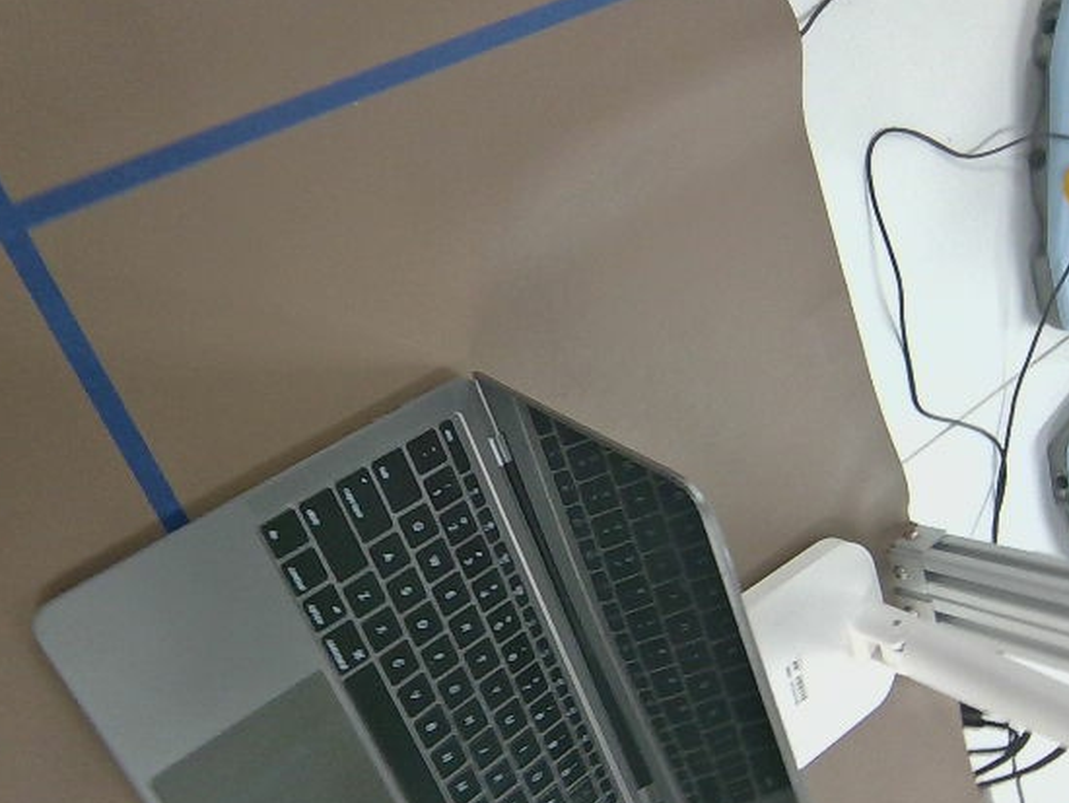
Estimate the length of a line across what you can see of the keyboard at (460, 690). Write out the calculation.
Actual span: about 10.1 cm
Endpoints: (372, 738), (551, 643)
Apparent span = sqrt((551 - 372)^2 + (738 - 643)^2) = 203 px
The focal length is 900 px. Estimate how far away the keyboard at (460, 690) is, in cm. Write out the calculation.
Distance = focal length * actual span / apparent span = 900 * 10.1 / 203 = 44.8 cm
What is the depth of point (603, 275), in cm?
45.2
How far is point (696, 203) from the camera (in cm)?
47.4
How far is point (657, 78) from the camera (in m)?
0.452
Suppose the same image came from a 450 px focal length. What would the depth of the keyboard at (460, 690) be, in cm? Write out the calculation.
Distance = focal length * actual span / apparent span = 450 * 10.1 / 203 = 22.4 cm
